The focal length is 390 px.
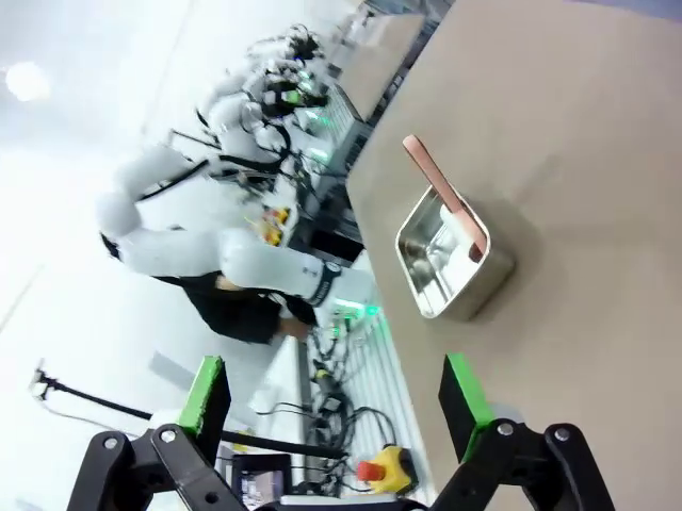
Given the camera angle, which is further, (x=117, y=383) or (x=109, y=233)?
(x=117, y=383)

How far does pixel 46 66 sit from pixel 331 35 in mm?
3281

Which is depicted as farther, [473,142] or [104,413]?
[104,413]

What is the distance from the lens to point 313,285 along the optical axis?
3.101ft

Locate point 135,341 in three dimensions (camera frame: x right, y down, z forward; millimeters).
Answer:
(-1386, 525, 2302)

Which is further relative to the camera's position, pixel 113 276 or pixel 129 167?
pixel 113 276

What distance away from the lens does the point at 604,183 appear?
1.059ft

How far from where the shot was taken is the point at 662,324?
23.1 centimetres

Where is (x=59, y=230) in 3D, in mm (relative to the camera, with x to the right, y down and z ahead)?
(-2378, -273, 2621)

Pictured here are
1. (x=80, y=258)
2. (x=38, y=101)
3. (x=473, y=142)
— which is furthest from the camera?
(x=38, y=101)

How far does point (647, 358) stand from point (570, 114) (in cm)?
30.0

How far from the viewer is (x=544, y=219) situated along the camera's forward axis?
1.282 ft

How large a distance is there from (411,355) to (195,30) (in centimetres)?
402.8

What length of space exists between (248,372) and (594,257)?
2529 millimetres

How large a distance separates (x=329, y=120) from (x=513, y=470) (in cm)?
253.9

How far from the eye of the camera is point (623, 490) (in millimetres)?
204

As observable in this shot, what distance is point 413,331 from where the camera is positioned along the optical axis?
0.55m

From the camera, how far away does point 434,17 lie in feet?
4.63

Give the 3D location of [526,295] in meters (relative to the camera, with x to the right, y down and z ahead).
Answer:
(0.198, 0.035, 0.382)

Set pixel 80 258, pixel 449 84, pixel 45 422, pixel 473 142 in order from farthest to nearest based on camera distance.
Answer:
pixel 80 258
pixel 45 422
pixel 449 84
pixel 473 142

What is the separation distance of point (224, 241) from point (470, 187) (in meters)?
0.58

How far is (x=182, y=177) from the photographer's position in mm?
930

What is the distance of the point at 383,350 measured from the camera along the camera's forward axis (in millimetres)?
874
